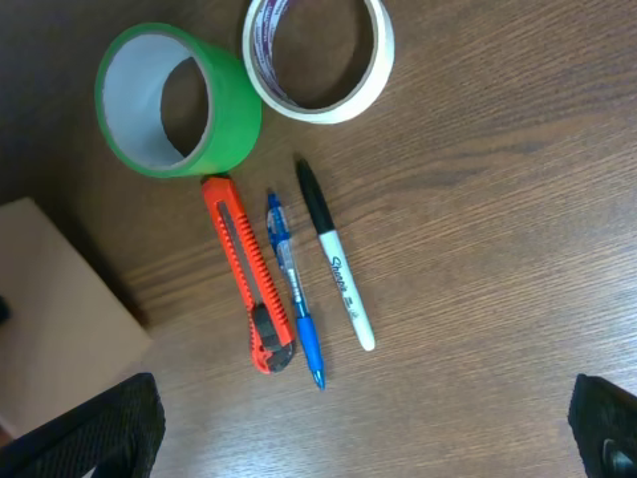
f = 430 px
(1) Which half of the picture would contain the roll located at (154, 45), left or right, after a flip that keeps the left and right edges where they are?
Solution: left
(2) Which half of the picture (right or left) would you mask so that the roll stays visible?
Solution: right
